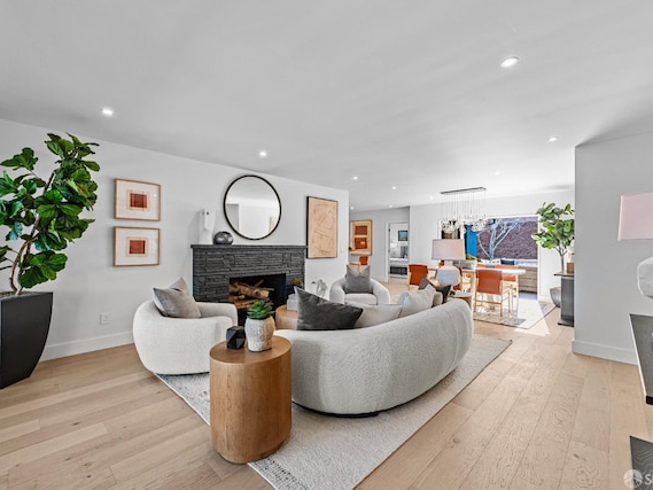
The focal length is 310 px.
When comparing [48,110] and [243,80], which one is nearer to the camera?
[243,80]

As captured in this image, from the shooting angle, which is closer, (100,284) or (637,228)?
(637,228)

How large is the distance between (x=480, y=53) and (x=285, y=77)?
127 centimetres

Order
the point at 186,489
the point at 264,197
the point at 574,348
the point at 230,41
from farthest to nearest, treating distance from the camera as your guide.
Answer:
the point at 264,197, the point at 574,348, the point at 230,41, the point at 186,489

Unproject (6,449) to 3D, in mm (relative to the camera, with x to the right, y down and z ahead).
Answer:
(-1871, 1196, 1836)

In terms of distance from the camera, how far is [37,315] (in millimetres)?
2780

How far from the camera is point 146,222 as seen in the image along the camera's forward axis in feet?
12.7

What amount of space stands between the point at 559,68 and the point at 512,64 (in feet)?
1.09

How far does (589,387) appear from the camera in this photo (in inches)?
100

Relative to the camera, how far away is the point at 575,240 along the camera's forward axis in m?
3.43

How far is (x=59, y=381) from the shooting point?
272cm

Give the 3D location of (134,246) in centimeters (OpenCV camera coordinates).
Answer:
(-232, 1, 376)

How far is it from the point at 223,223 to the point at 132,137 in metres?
1.57

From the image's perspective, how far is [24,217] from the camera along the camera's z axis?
2683mm

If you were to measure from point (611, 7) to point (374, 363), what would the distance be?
226cm

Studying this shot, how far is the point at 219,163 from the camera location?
444 centimetres

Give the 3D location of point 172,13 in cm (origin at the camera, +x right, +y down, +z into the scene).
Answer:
(-79, -119, 158)

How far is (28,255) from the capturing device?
2694 mm

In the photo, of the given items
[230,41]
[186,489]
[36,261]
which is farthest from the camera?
[36,261]

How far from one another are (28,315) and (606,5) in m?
4.48

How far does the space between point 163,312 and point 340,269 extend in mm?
4132

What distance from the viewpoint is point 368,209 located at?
9.83m

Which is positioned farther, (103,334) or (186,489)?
(103,334)
